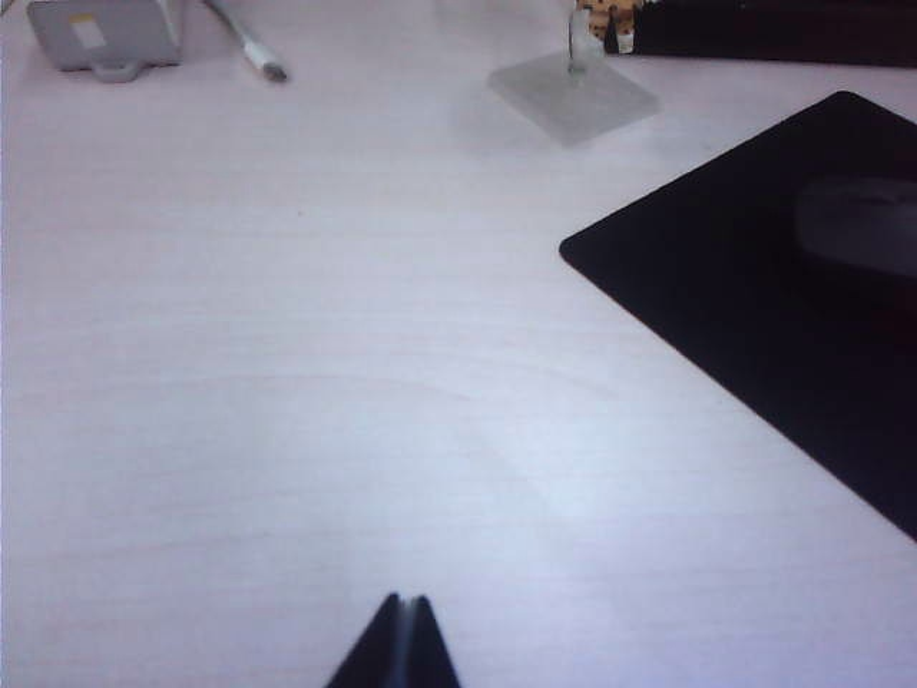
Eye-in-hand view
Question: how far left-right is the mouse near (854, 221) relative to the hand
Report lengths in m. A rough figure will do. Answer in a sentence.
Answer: In the left-right direction, the mouse near (854, 221) is displaced from the claw by 0.15 m right.

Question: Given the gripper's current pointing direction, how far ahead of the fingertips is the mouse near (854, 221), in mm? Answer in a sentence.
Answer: The gripper's remaining advance to be level with the mouse near (854, 221) is 166 mm.

